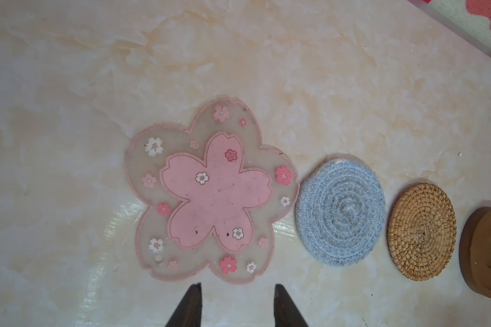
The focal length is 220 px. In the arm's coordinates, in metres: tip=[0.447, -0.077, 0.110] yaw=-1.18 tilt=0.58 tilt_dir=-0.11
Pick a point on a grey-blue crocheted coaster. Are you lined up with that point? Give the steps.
Grey-blue crocheted coaster: pixel (341, 203)
Where the gripper would land: (205, 238)
Error right in the picture ≈ 0.140 m
Error up in the picture ≈ 0.024 m
Picture right, in the arm's axes = (cos(yaw), sin(yaw)) = (cos(-1.18), sin(-1.18)) = (0.381, -0.925)
Picture up, in the arm's axes = (-sin(yaw), cos(yaw)) = (0.925, 0.381)
Move = error right × picture right + error up × picture up = 0.140 × (0.381, -0.925) + 0.024 × (0.925, 0.381) = (0.076, -0.120) m
Goal = tip + move = (0.447, -0.077) + (0.076, -0.120) = (0.523, -0.197) m
Distance to move = √(0.076² + (-0.120)²) = 0.142 m
Lined up (within 0.02 m)? 0.142 ≥ 0.02, so no
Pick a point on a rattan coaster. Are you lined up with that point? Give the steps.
Rattan coaster: pixel (423, 222)
Where the gripper would land: (205, 238)
Error right in the picture ≈ 0.257 m
Error up in the picture ≈ -0.001 m
Picture right, in the arm's axes = (cos(yaw), sin(yaw)) = (cos(-1.18), sin(-1.18)) = (0.381, -0.925)
Picture up, in the arm's axes = (-sin(yaw), cos(yaw)) = (0.925, 0.381)
Move = error right × picture right + error up × picture up = 0.257 × (0.381, -0.925) + (-0.001) × (0.925, 0.381) = (0.097, -0.238) m
Goal = tip + move = (0.447, -0.077) + (0.097, -0.238) = (0.544, -0.315) m
Distance to move = √(0.097² + (-0.238)²) = 0.257 m
Lined up (within 0.02 m)? 0.257 ≥ 0.02, so no
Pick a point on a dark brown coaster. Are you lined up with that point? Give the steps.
Dark brown coaster: pixel (490, 246)
Where the gripper would land: (205, 238)
Error right in the picture ≈ 0.375 m
Error up in the picture ≈ -0.037 m
Picture right, in the arm's axes = (cos(yaw), sin(yaw)) = (cos(-1.18), sin(-1.18)) = (0.381, -0.925)
Picture up, in the arm's axes = (-sin(yaw), cos(yaw)) = (0.925, 0.381)
Move = error right × picture right + error up × picture up = 0.375 × (0.381, -0.925) + (-0.037) × (0.925, 0.381) = (0.109, -0.361) m
Goal = tip + move = (0.447, -0.077) + (0.109, -0.361) = (0.556, -0.438) m
Distance to move = √(0.109² + (-0.361)²) = 0.377 m
Lined up (within 0.02 m)? 0.377 ≥ 0.02, so no
